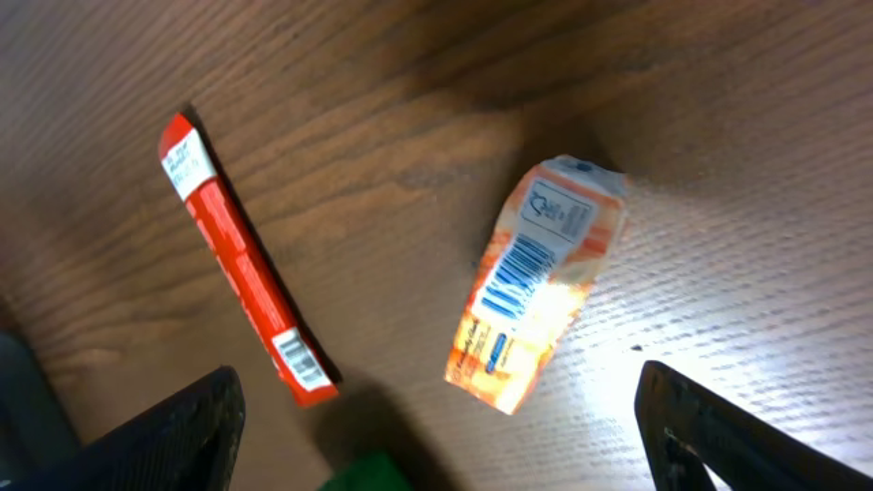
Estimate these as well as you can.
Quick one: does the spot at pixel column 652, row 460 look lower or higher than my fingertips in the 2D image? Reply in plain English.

In the 2D image, the spot at pixel column 652, row 460 appears lower than the fingertips.

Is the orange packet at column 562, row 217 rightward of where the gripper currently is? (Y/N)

Y

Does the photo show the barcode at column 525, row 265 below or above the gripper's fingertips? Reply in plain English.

The barcode at column 525, row 265 appears above the gripper's fingertips in the photo.

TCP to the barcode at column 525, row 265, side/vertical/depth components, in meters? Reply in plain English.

The TCP reaches the barcode at column 525, row 265 after a tool-frame translation of 0.025 m to the right, 0.016 m up and 0.034 m forward.

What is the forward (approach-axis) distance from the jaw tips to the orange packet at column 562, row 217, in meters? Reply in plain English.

Depth-wise, along the approach, the orange packet at column 562, row 217 lies in front of the fingers by 0.034 m.

